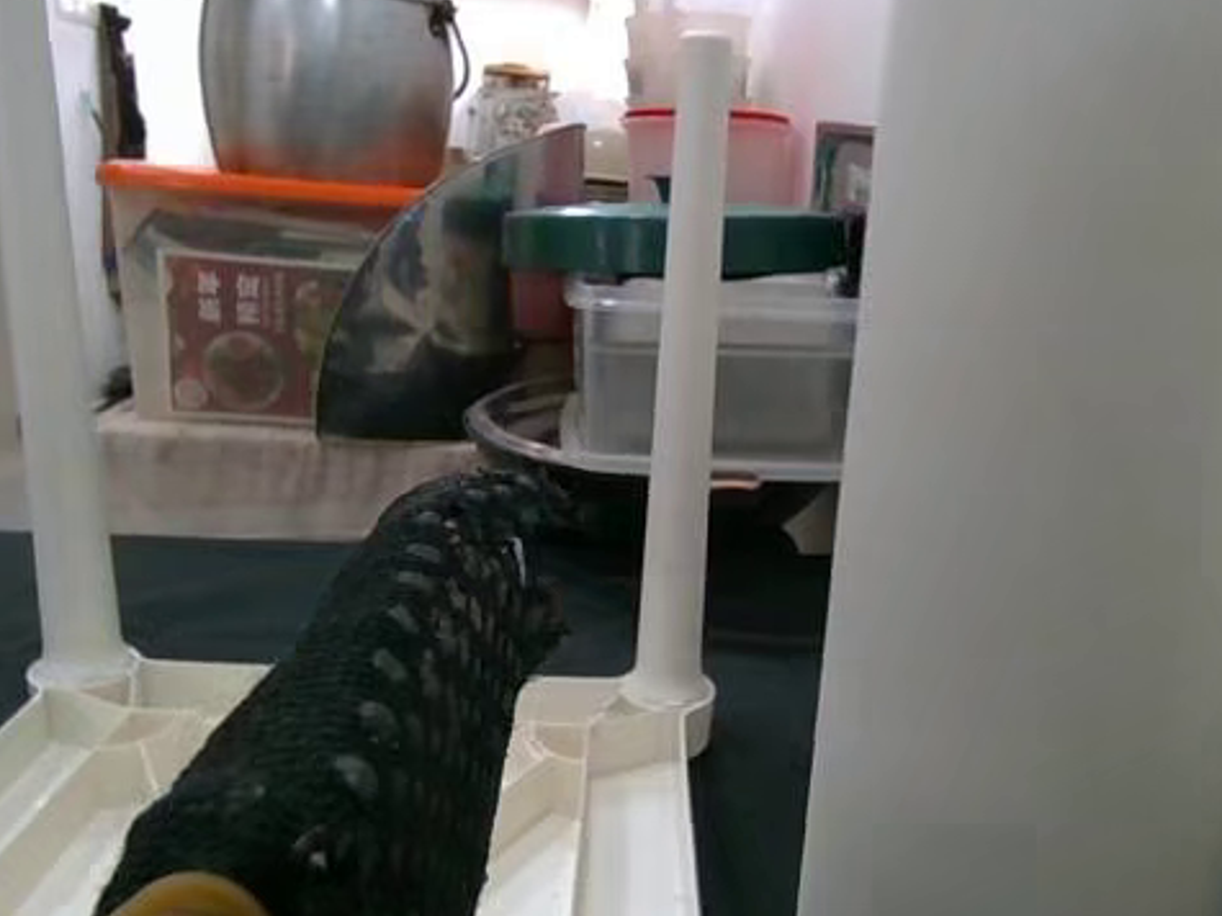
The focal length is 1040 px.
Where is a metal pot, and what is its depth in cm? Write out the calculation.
Location: (322, 55)
Endpoints: (201, 57), (452, 82)
Span in pixels = √((452 - 201)² + (82 - 57)²) = 252 px
True span ≈ 26.0 cm
Depth = focal length × true span / span in pixels = 1040 × 26.0 / 252 = 107.3 cm
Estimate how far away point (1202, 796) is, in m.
0.067
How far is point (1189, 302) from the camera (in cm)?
6.1
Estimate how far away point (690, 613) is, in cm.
53.6
